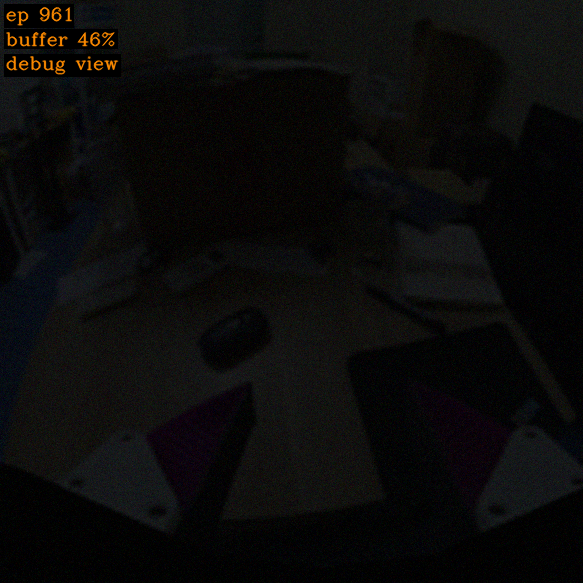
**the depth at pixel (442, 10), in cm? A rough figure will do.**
around 195 cm

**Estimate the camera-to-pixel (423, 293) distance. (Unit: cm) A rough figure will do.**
around 50 cm

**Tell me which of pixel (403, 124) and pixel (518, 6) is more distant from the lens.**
pixel (403, 124)

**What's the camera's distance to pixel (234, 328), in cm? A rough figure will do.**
around 45 cm

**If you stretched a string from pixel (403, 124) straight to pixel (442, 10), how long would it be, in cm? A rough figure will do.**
around 125 cm

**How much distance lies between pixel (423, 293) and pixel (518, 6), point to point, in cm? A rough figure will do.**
around 207 cm

